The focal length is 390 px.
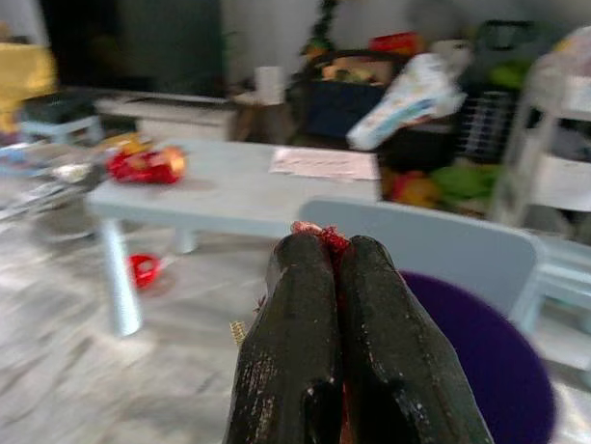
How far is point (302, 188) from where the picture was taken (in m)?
1.051

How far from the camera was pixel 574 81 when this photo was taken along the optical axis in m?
1.133

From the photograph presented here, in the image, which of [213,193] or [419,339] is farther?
[213,193]

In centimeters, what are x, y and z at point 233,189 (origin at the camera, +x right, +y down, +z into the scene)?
(-16.2, -8.5, 103.1)

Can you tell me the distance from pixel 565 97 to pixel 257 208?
3.241ft

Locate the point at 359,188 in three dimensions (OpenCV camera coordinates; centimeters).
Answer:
(17.4, -9.1, 106.5)

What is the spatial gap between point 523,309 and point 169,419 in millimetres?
848

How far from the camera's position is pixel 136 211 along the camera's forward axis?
3.123 ft

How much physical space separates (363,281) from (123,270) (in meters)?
1.131

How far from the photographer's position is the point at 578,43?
46.88 inches

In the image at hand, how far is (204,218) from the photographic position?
36.52 inches

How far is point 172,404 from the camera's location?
101.0 cm

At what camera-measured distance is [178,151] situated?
102.1cm

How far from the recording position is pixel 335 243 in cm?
9.4

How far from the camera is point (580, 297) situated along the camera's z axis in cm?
101.2

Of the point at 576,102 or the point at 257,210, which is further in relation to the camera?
the point at 576,102

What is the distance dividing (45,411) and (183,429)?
0.348 meters

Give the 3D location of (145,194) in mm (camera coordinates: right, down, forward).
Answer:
(-380, -69, 992)

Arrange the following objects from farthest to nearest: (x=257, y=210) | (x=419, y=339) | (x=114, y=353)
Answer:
(x=114, y=353), (x=257, y=210), (x=419, y=339)

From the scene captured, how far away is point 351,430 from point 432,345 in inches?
0.78

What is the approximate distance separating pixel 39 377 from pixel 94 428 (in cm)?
23.8

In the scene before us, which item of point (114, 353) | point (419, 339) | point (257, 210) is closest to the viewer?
point (419, 339)

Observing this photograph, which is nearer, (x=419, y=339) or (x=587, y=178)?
(x=419, y=339)
